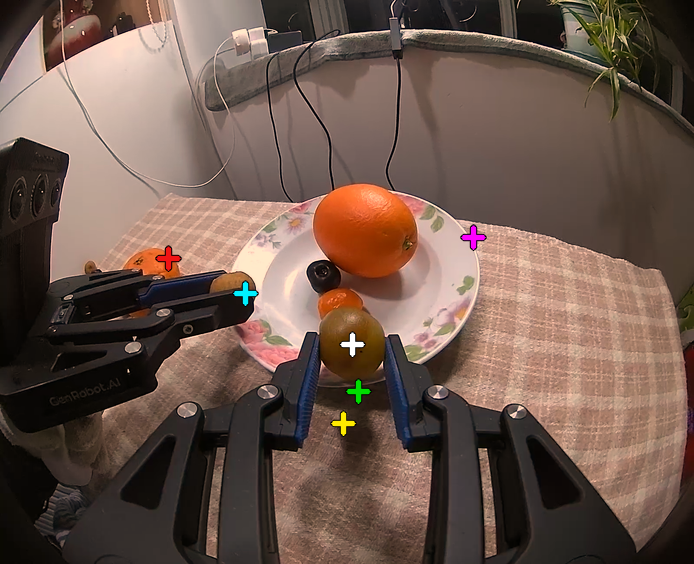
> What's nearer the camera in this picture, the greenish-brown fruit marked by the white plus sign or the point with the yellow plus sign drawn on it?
The greenish-brown fruit marked by the white plus sign
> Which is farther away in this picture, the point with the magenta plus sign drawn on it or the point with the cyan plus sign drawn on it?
The point with the magenta plus sign drawn on it
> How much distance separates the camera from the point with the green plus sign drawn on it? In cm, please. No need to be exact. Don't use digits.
Fifteen centimetres
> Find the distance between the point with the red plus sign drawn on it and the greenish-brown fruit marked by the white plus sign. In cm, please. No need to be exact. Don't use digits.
Twenty-one centimetres
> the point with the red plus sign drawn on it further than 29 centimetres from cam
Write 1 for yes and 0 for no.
0
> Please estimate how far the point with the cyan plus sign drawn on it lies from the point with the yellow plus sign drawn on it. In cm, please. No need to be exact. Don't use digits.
Nine centimetres
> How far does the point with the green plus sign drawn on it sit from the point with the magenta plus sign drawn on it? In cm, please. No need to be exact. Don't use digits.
Seventeen centimetres
